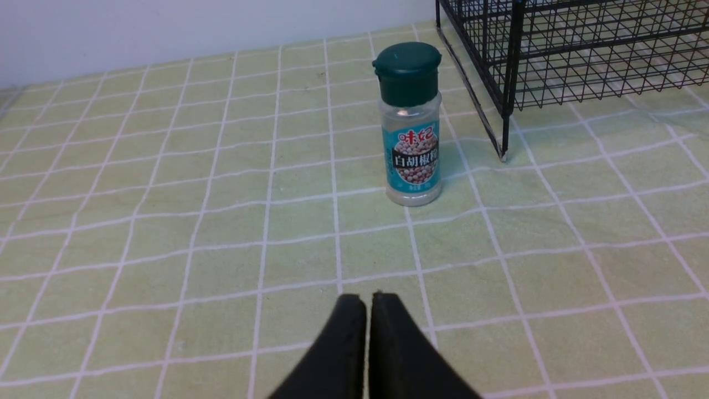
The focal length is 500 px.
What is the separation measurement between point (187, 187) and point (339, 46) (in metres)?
0.240

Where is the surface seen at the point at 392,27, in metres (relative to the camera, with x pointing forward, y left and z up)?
(0.546, -0.039, 0.194)

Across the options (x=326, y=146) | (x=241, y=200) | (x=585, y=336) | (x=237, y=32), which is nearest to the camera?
(x=585, y=336)

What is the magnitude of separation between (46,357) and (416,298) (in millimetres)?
210

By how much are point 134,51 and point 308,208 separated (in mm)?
326

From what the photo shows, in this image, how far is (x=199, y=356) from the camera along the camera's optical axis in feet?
0.893

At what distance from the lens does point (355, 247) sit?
318 millimetres

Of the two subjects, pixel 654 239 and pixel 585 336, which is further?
pixel 654 239

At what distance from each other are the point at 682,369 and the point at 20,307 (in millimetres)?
370

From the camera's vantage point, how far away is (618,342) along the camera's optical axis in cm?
25.0

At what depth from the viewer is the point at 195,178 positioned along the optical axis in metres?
0.391

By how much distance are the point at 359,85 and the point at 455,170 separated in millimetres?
154

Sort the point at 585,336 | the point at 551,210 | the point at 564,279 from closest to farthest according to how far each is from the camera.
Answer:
the point at 585,336
the point at 564,279
the point at 551,210

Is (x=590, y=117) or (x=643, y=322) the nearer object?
(x=643, y=322)

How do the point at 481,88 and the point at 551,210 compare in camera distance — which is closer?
the point at 551,210

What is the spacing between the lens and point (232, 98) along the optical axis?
0.477 metres

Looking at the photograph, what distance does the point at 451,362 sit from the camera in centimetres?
25.3

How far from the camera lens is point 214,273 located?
1.032 ft

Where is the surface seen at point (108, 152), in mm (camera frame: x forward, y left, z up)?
(434, 214, 46)

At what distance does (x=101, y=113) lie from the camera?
1.591 ft

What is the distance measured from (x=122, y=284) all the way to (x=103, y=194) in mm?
105

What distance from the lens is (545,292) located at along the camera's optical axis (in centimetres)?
27.6

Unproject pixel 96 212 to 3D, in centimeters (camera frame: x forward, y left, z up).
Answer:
(37.3, 19.3, -0.5)
